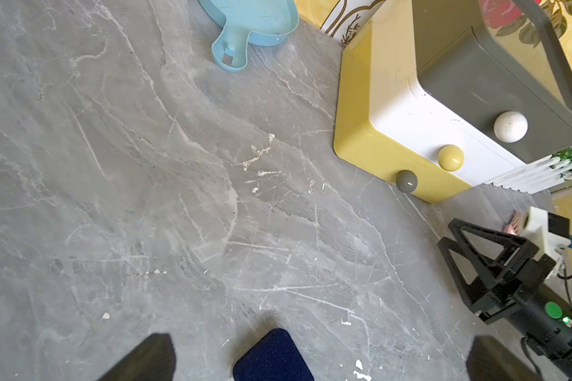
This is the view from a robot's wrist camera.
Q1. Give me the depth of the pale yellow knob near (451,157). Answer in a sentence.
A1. In camera coordinates, the pale yellow knob near (451,157) has a depth of 353 mm.

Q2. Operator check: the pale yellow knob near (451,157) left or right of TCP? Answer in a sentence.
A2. Relative to the end effector, the pale yellow knob near (451,157) falls on the right.

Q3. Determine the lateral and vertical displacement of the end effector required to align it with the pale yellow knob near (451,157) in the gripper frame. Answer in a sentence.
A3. The in-plane displacement from the gripper axis to the pale yellow knob near (451,157) amounts to 153 mm to the right and 54 mm down.

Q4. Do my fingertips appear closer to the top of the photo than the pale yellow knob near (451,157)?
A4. No.

